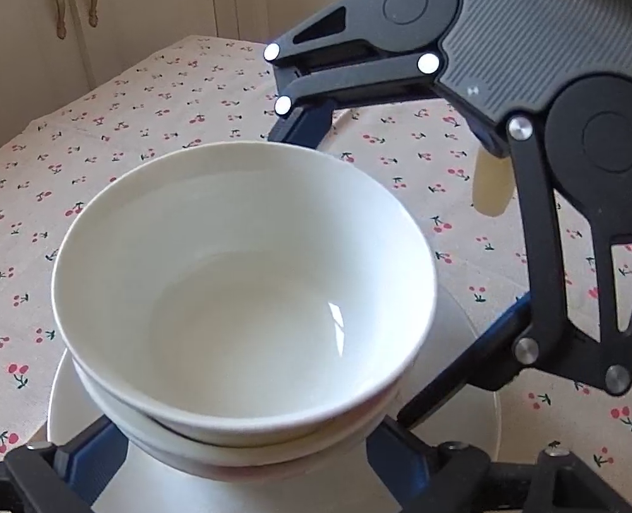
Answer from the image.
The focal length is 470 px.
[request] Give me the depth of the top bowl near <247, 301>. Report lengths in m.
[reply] 0.157 m
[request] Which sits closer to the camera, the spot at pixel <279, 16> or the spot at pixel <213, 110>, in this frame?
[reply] the spot at pixel <213, 110>
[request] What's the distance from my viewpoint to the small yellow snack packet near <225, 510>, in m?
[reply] I can't spot any small yellow snack packet.
